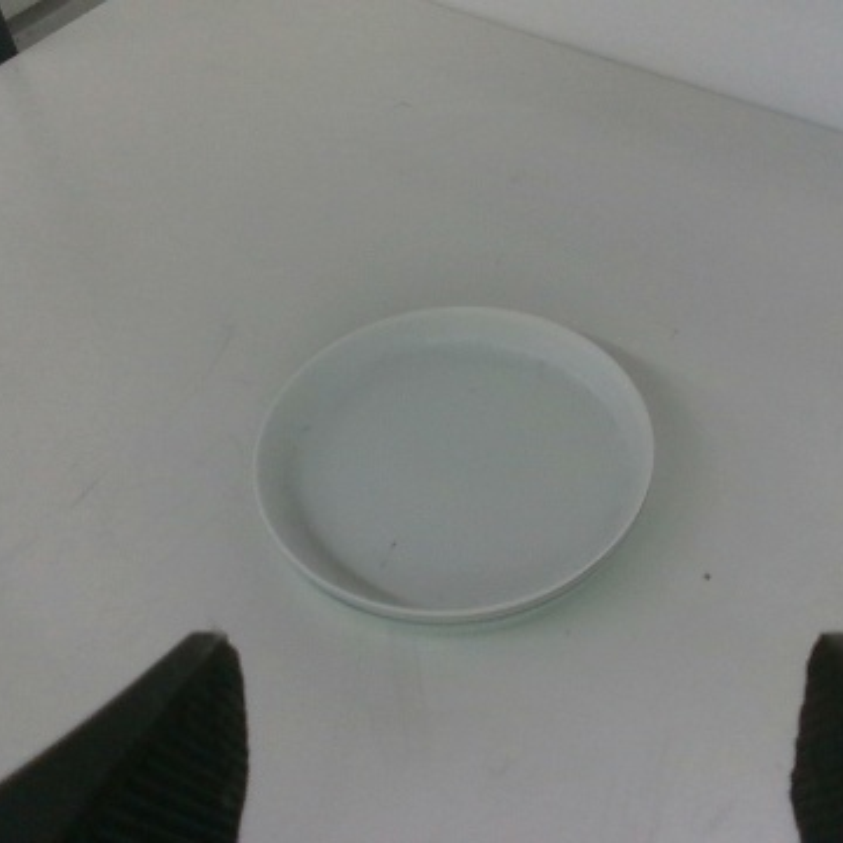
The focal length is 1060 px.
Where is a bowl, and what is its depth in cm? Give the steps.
Position in the image: (457, 457)
Edges: (254, 465), (652, 465)
Size in the image = 652 - 254 = 398 px
Actual size ~ 18.8 cm
Distance = focal length * actual size / size in the image = 1060 * 18.8 / 398 = 50.1 cm
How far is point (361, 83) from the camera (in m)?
0.717
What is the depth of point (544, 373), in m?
0.546
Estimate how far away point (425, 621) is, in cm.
45.1
